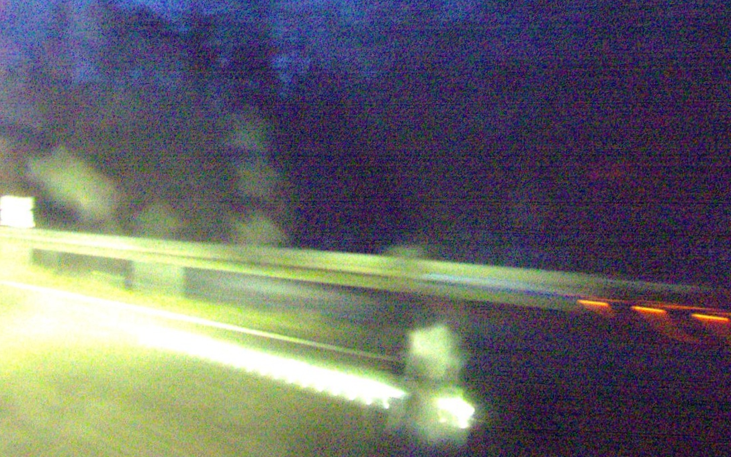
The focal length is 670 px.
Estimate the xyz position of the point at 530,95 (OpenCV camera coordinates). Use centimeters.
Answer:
(864, -685, 3608)

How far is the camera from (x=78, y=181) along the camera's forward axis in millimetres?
61861

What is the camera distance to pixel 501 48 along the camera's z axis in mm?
42685

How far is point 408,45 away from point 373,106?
26.8ft

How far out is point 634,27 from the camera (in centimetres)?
3287

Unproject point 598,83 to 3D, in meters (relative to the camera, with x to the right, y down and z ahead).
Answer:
(9.43, -5.76, 28.08)

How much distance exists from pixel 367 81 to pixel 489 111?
8.85 m

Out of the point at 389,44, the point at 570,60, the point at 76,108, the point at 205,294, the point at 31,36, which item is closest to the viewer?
the point at 205,294

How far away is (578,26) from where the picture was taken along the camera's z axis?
36930mm

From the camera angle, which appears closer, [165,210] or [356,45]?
[356,45]

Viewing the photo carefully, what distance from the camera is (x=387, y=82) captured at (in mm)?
36499

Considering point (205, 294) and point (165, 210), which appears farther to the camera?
point (165, 210)

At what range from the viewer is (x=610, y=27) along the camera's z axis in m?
34.2

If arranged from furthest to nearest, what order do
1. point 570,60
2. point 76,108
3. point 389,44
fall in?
point 76,108 → point 389,44 → point 570,60

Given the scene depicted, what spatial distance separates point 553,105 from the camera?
116ft

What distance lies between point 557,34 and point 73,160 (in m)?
46.5

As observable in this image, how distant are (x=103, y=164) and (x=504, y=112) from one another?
127 feet

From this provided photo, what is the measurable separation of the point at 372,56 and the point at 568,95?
33.6ft

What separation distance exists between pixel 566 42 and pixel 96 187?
49232 mm

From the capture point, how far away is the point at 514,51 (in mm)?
43470

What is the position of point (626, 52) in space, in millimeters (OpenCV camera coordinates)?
(11879, -7844, 31557)

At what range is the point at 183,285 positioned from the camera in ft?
105

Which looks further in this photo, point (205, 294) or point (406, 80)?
point (406, 80)
